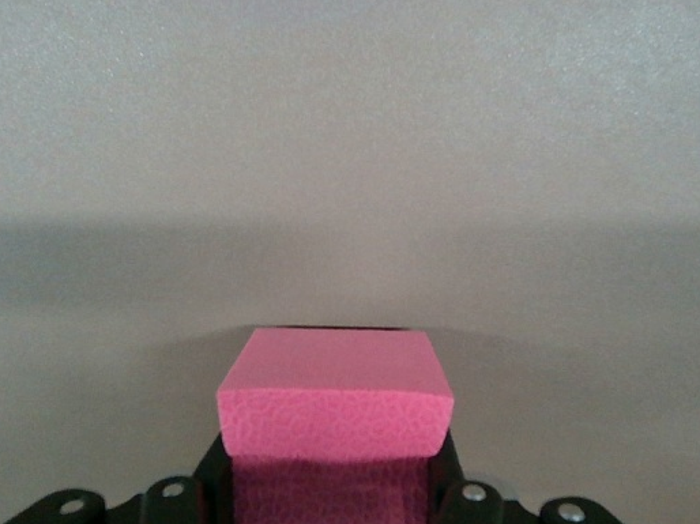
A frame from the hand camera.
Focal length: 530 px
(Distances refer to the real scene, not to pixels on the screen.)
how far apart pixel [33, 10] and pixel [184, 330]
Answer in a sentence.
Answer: Measured point to point, pixel [33, 10] and pixel [184, 330] are 11.6 cm apart.
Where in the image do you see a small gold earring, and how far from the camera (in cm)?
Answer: I don't see a small gold earring.
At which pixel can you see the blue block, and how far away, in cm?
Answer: I can't tell, because I don't see any blue block.
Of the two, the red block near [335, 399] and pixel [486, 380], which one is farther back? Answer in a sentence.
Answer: Measured from the camera, the farther of the red block near [335, 399] and pixel [486, 380] is pixel [486, 380].
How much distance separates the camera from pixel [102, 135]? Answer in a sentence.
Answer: Measured from the camera, pixel [102, 135] is 18.1 cm away.
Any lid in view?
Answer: Nope
